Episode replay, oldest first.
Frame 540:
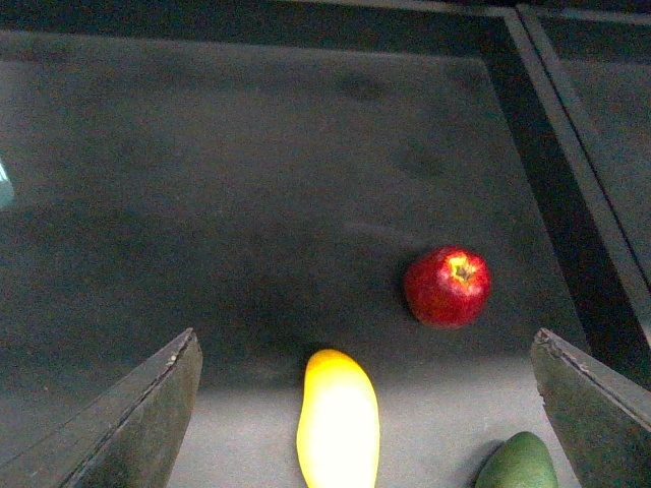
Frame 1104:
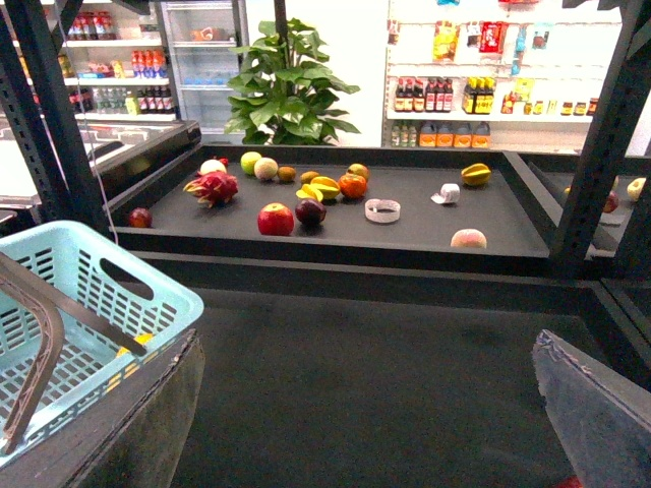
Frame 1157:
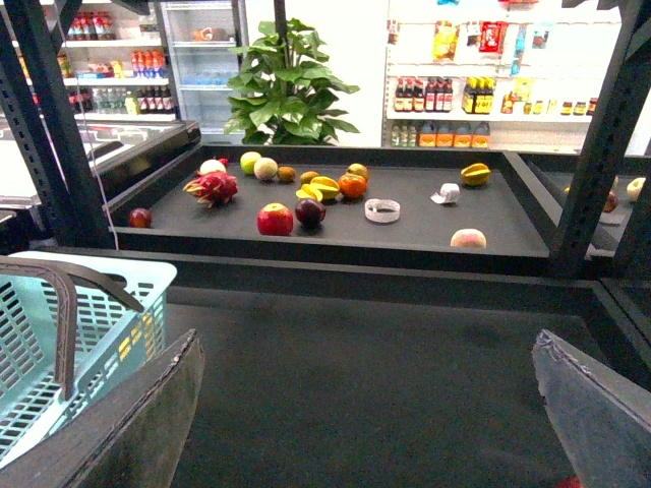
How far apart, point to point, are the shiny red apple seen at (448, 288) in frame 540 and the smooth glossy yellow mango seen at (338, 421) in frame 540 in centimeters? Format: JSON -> {"estimate_cm": 13.6}
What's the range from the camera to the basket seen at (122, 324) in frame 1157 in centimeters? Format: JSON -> {"estimate_cm": 48.5}
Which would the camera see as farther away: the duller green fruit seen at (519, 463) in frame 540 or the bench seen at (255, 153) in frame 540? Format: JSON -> {"estimate": "bench"}
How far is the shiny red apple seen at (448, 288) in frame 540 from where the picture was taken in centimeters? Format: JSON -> {"estimate_cm": 33.2}
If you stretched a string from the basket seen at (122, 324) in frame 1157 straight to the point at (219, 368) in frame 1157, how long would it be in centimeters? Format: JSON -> {"estimate_cm": 22.4}
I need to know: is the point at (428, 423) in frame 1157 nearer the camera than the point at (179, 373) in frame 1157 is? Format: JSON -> {"estimate": false}
